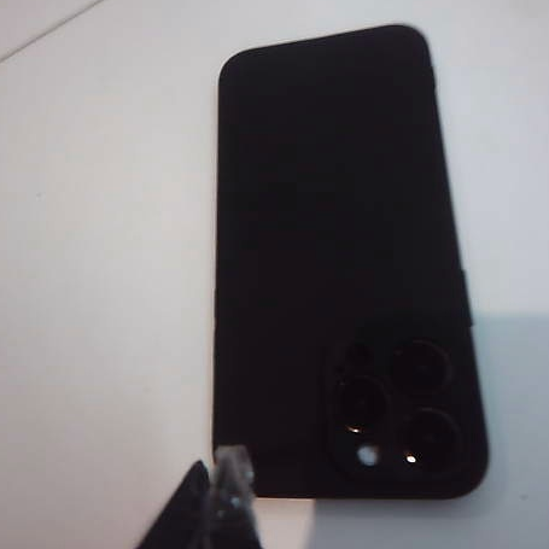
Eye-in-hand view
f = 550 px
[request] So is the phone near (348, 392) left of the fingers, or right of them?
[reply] right
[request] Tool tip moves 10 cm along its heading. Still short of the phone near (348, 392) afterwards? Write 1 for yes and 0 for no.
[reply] 0
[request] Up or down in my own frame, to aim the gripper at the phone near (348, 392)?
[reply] down
